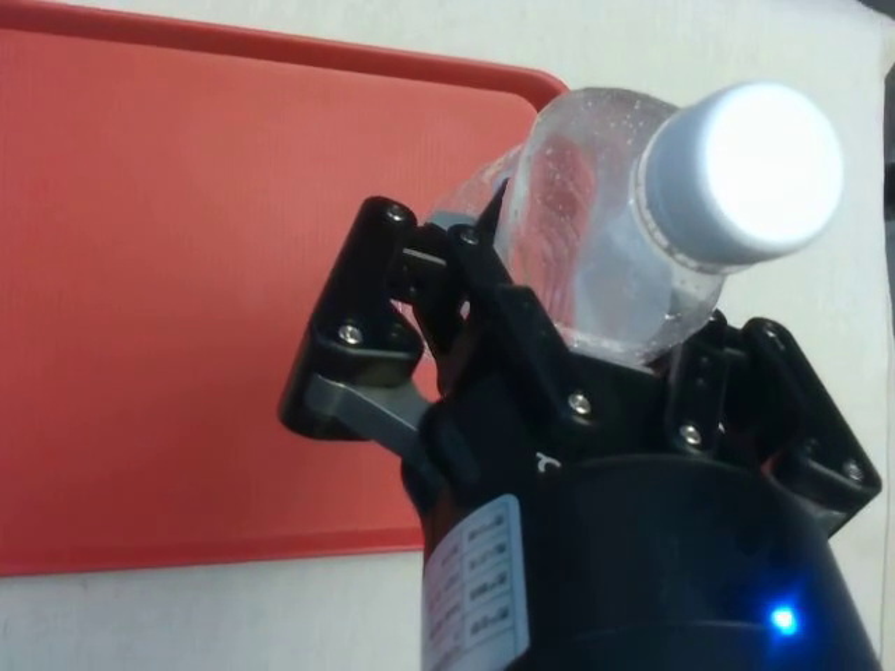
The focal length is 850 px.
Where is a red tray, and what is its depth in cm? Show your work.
Pixel: (190, 167)
Edge pixels: (281, 37), (281, 557)
Span in pixels = 557 − 37 = 520 px
Actual span ≈ 26.1 cm
Depth = focal length × actual span / span in pixels = 850 × 26.1 / 520 = 42.7 cm
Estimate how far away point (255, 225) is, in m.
0.43
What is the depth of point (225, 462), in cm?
42.4
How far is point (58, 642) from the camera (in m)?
0.40
